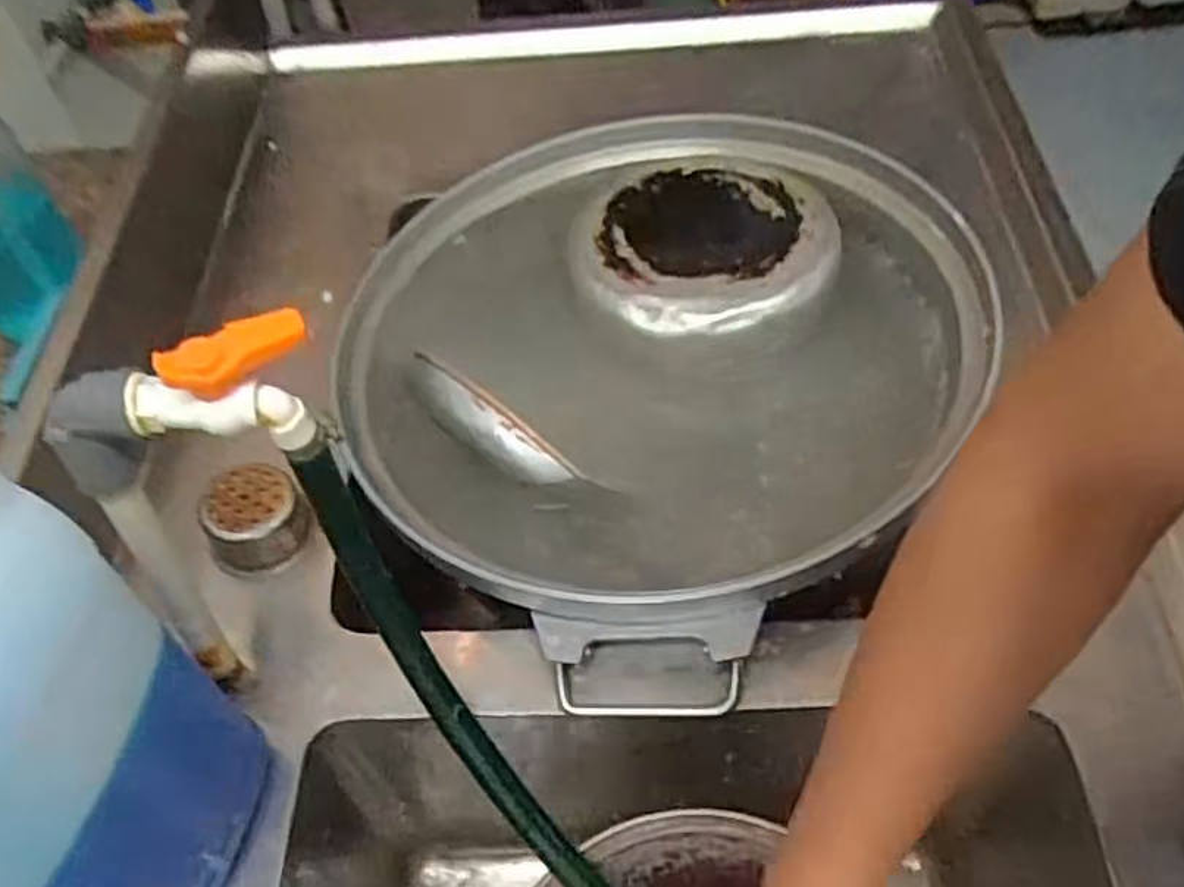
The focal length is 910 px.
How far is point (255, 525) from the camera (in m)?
0.597
